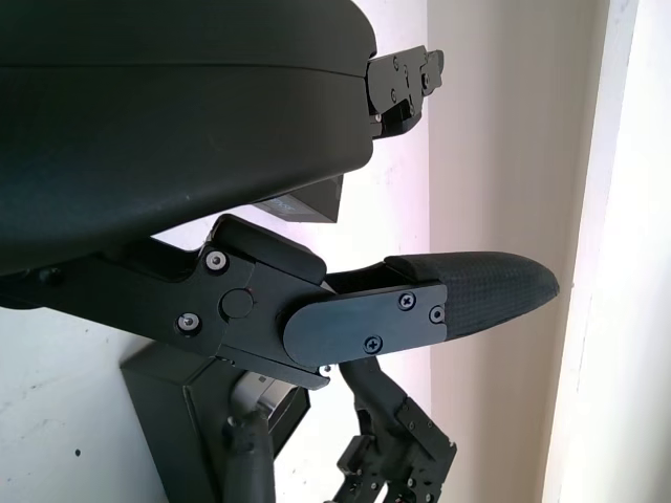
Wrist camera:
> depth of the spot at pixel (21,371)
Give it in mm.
120 mm.
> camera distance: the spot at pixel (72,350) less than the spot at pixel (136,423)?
Yes.
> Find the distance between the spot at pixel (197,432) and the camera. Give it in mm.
140 mm.
